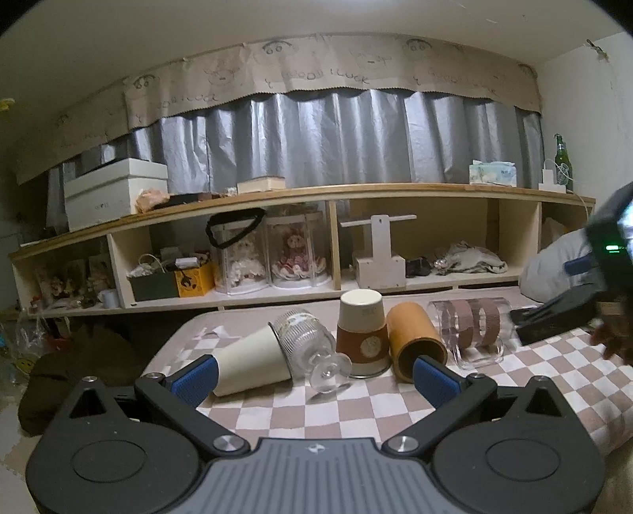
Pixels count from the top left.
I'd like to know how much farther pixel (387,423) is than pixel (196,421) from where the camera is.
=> about 230mm
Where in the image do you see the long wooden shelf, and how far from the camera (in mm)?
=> (352,237), 927mm
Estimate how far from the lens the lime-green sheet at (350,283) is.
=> This photo doesn't show any lime-green sheet.
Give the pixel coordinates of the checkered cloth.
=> (340,411)
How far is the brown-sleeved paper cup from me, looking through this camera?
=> about 372mm
